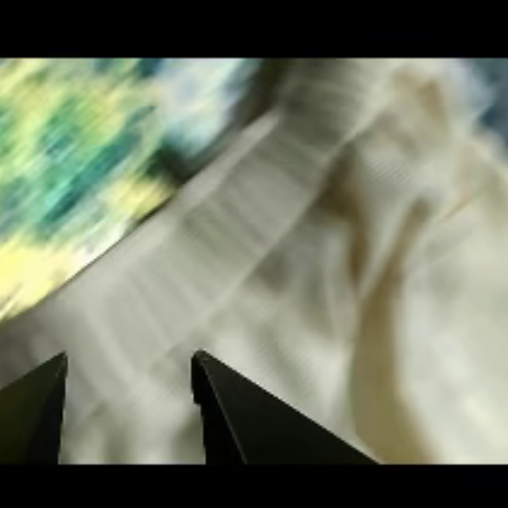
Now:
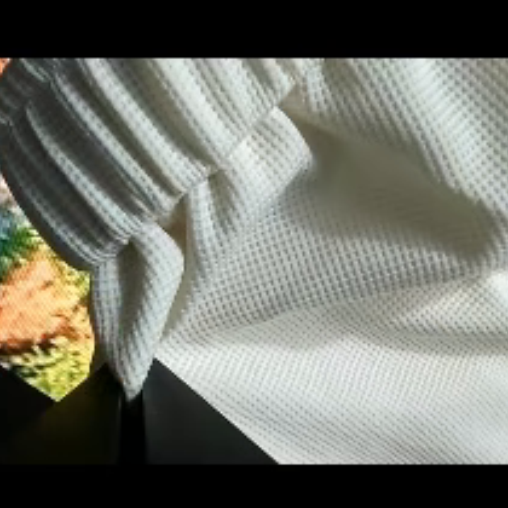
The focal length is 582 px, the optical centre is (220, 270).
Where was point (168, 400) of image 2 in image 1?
on the gripper
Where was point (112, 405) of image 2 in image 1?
on the gripper
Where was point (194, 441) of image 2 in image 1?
on the gripper
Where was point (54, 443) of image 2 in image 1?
on the gripper
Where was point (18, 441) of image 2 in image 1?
on the gripper
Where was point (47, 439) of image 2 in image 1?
on the gripper
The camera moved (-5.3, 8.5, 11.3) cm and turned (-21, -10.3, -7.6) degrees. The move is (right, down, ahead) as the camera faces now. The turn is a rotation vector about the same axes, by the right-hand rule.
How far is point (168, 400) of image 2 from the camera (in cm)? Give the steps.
In image 1: it moves with the camera, so can't triangulate
Estimated depth ≈ 12.7 cm
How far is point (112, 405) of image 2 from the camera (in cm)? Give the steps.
In image 1: it moves with the camera, so can't triangulate
Estimated depth ≈ 12.6 cm
